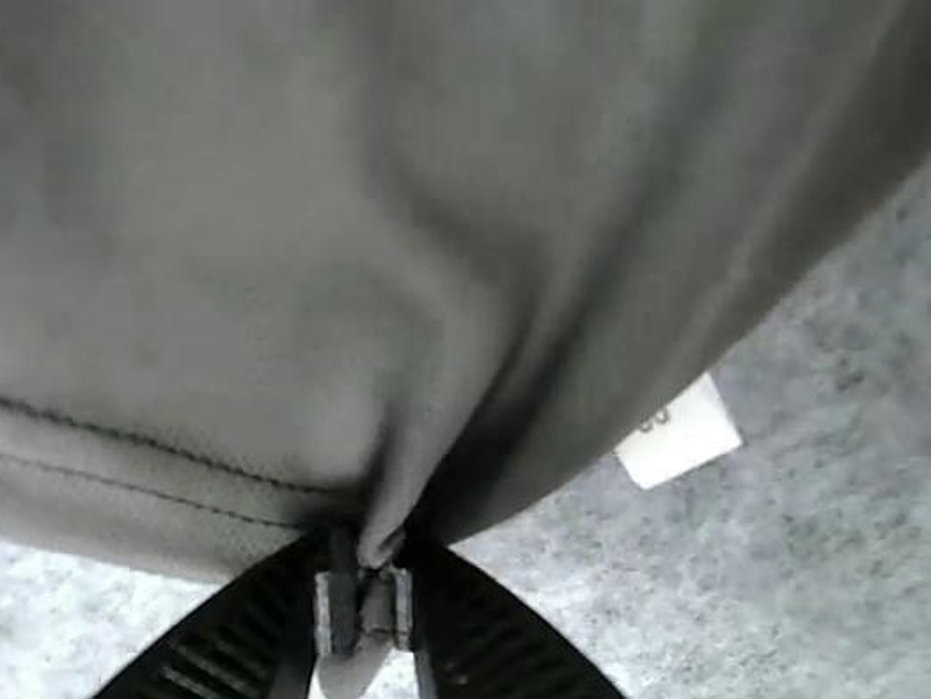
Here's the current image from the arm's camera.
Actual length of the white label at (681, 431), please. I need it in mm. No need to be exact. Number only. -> 16
